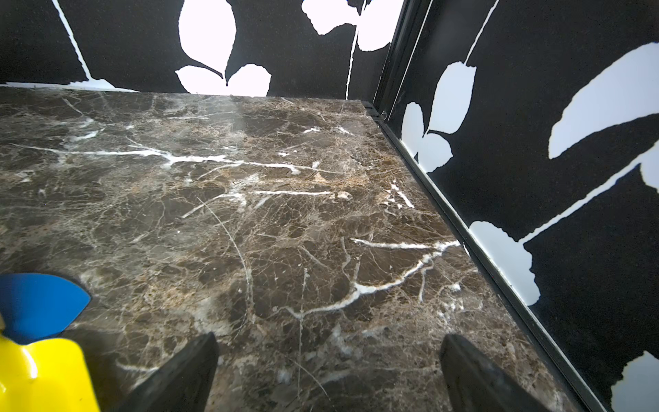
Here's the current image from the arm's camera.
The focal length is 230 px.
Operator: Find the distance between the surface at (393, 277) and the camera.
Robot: approximately 20.7 cm
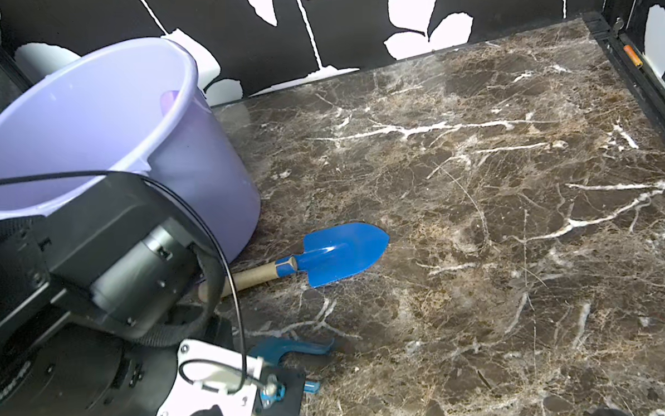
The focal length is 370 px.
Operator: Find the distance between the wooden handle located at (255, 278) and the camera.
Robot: approximately 42.6 cm
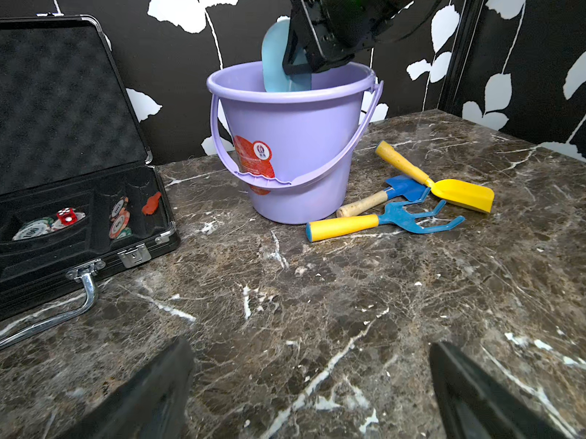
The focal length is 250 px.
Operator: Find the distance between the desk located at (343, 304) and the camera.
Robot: approximately 26.5 cm
